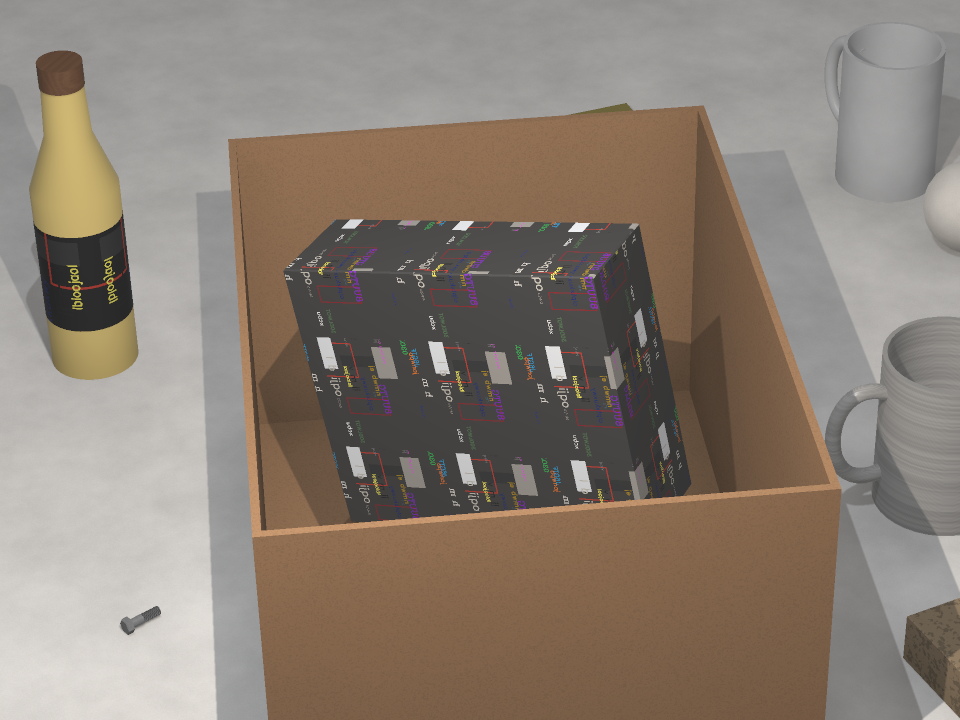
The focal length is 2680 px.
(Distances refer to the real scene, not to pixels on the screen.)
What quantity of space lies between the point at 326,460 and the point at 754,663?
42.2 cm

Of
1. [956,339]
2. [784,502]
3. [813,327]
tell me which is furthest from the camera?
[813,327]

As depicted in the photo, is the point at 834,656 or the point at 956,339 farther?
the point at 956,339

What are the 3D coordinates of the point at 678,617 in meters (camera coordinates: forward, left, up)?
(1.403, -0.104, -0.135)

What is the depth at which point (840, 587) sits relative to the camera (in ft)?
5.39

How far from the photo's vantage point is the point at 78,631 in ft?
5.33

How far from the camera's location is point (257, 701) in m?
1.57

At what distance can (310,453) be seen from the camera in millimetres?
1763

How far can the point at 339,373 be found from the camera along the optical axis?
4.869 feet

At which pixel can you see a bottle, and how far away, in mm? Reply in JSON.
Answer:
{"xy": [80, 232], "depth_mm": 1775}

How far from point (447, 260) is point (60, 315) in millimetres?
471

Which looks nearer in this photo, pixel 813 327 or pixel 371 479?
pixel 371 479

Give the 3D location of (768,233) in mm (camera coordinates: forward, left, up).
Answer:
(1979, -213, 93)

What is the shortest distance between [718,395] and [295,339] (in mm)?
280

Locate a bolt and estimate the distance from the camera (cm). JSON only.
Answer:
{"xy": [138, 620], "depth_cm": 162.2}

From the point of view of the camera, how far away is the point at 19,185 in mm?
2057

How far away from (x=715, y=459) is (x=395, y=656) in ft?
1.29

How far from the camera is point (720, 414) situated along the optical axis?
1.69 metres

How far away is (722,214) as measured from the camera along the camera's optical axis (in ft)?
5.34
